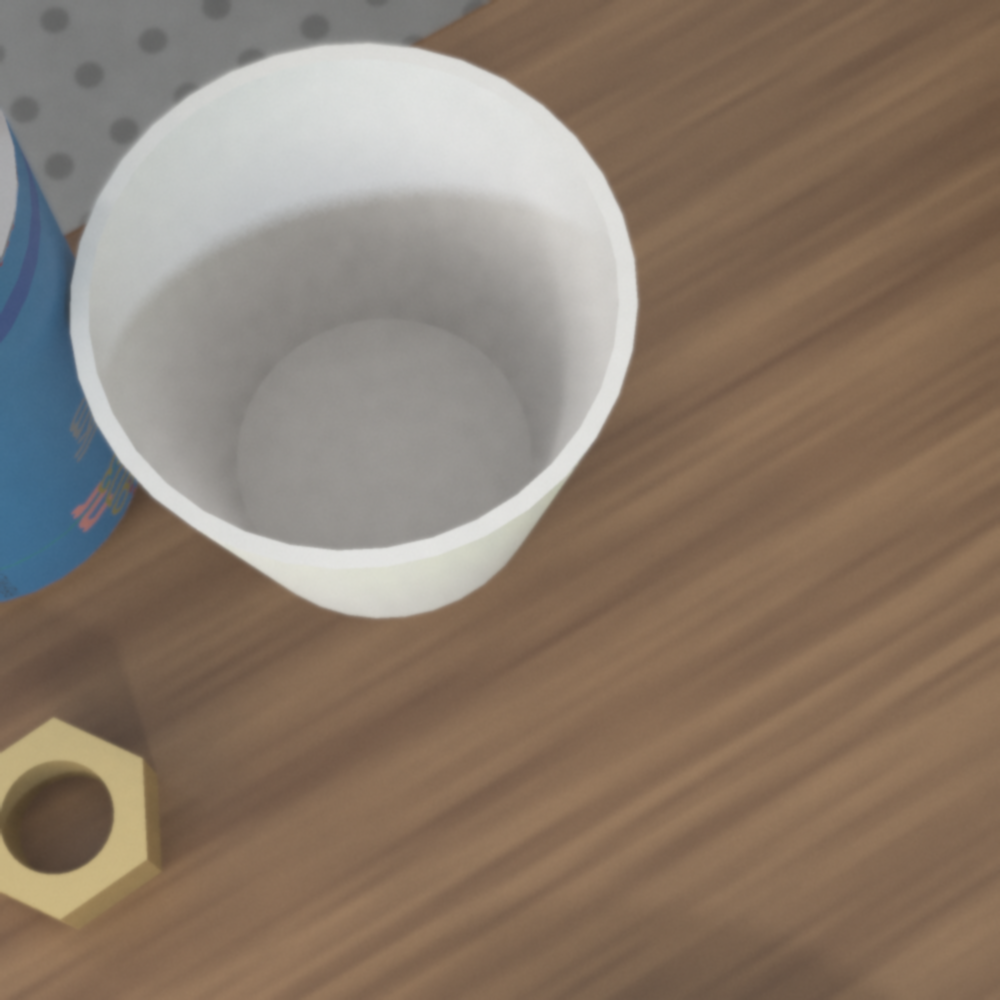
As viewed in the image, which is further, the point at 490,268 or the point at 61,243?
the point at 490,268

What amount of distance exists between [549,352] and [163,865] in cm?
12.1

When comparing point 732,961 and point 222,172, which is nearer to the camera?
point 222,172

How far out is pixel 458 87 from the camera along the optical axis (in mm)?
360

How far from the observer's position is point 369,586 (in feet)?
1.18

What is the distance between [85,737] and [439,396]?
0.318 feet

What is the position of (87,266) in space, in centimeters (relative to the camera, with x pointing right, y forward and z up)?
(-6.7, 34.7, 3.8)

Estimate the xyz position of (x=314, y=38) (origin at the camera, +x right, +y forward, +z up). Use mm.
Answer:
(-103, 1180, 255)

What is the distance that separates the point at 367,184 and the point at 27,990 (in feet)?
0.53

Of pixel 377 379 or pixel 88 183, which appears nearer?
pixel 377 379

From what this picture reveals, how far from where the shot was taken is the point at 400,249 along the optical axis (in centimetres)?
40.8

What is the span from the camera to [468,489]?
0.42m

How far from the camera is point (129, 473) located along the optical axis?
1.353 ft

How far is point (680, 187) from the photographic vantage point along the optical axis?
0.44 m

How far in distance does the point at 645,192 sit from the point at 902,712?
4.71 inches

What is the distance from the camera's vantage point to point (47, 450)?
365 mm

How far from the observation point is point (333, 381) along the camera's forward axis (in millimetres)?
427

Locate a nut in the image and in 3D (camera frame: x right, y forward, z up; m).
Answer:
[126,839], at (-0.068, 0.387, -0.062)
